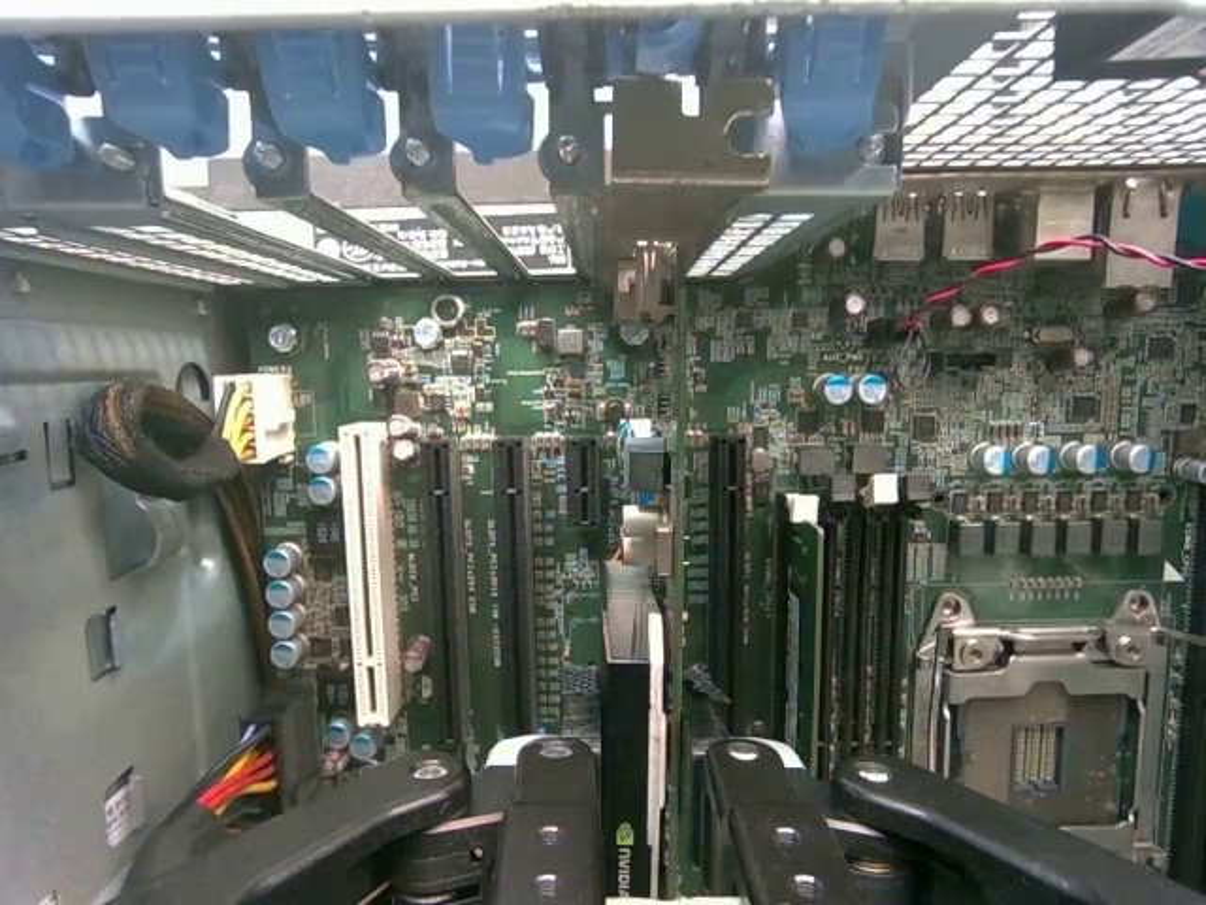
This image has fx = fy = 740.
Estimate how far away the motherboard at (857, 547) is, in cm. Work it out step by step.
Real span ≈ 27.1 cm
Endpoints: (272, 577), (1193, 530)
Span in pixels = √((1193 − 272)² + (577 − 530)²) = 922 px
Depth = focal length × real span ÷ span in pixels = 740 × 27.1 ÷ 922 = 21.8 cm
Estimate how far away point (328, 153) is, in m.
0.09
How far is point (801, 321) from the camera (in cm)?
20.9
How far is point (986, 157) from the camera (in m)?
0.16
